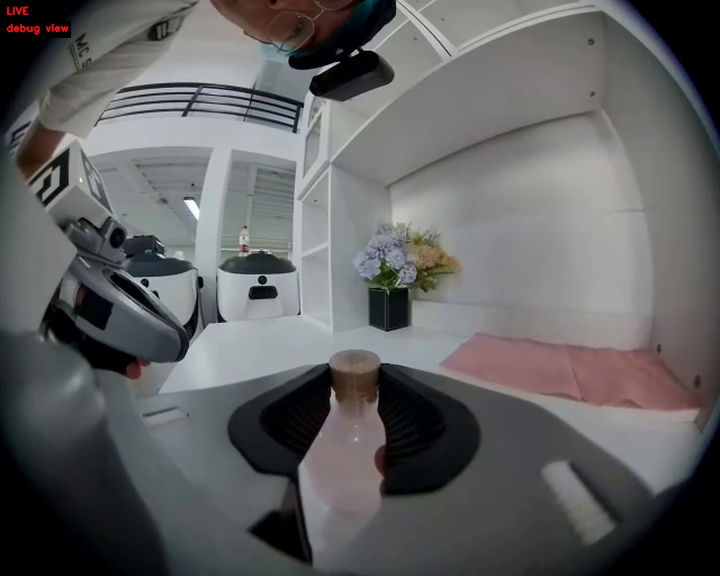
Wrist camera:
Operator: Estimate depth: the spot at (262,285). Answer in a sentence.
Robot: I'd say 91.5 cm.
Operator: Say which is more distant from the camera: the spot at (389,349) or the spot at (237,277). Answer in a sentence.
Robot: It would be the spot at (237,277).
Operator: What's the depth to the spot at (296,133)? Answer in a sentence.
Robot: The depth is 164.0 cm.
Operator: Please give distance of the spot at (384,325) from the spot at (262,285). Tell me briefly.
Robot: Around 79.0 cm.
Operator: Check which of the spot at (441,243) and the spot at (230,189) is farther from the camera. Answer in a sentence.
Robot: The spot at (230,189), it's more distant.
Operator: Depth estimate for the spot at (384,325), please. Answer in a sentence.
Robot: I'd say 45.8 cm.
